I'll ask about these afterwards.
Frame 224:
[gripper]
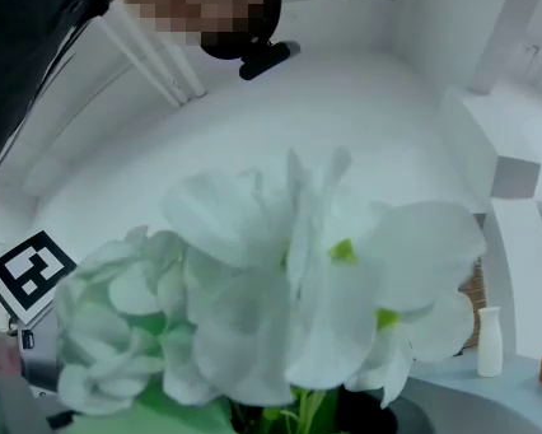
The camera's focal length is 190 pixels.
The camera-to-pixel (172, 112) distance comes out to 159 cm.
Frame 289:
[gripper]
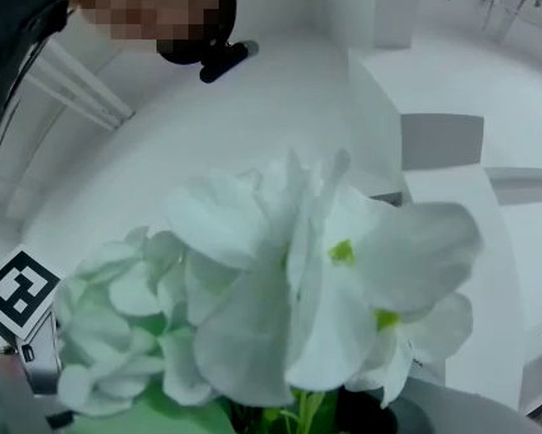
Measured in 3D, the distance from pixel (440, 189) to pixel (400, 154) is 20 cm.
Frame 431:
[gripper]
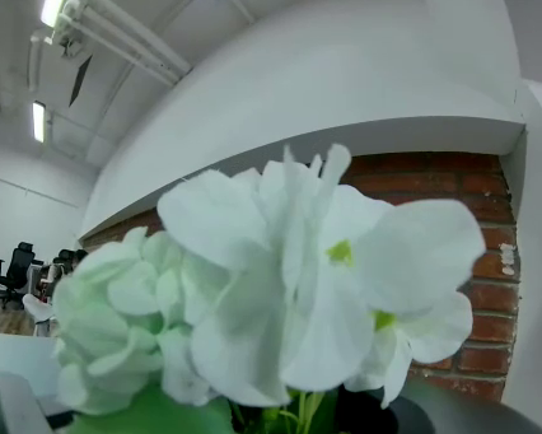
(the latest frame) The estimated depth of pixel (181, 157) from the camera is 74 cm.
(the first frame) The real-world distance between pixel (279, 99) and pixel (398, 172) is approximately 91 cm.
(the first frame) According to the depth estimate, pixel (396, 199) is 81 cm from the camera.
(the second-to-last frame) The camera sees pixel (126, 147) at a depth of 136 cm.
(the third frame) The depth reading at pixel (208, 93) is 90 cm.
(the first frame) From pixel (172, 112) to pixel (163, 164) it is 63 cm.
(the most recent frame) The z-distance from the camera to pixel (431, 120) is 28 cm.
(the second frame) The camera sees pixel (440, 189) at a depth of 59 cm.
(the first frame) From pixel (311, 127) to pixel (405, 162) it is 55 cm.
